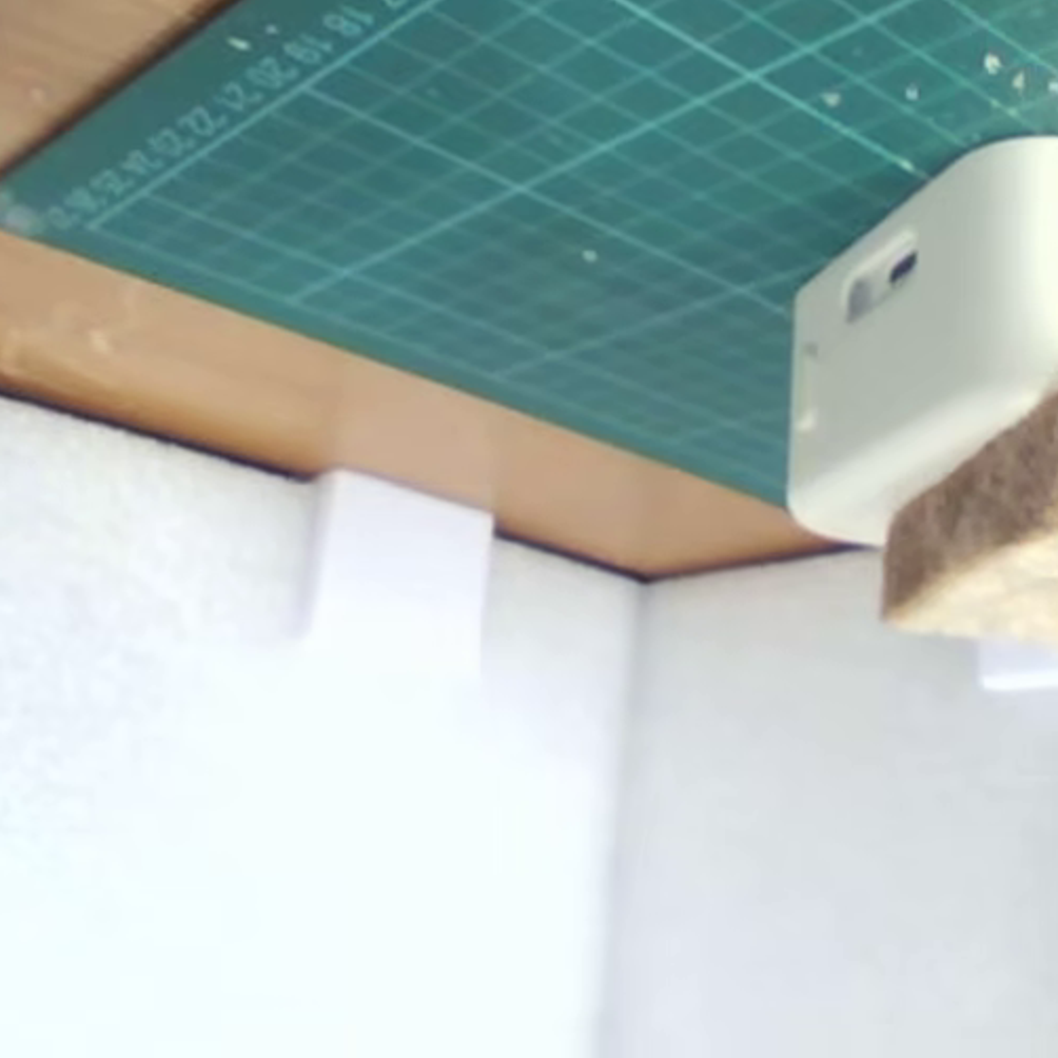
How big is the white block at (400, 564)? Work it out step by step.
Actual size ≈ 6.9 cm
Edge pixels: (392, 675), (406, 488)
Apparent size = √((406 − 392)² + (675 − 488)²) = 188 px
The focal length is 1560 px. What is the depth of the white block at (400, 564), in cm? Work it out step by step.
Distance = focal length × actual size ÷ apparent size = 1560 × 6.9 ÷ 188 = 57.3 cm
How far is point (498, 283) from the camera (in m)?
0.415
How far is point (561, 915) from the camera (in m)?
0.610
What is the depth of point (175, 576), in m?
0.543
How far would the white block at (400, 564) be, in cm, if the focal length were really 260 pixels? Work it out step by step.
Distance = focal length × actual size ÷ apparent size = 260 × 6.9 ÷ 188 = 9.5 cm
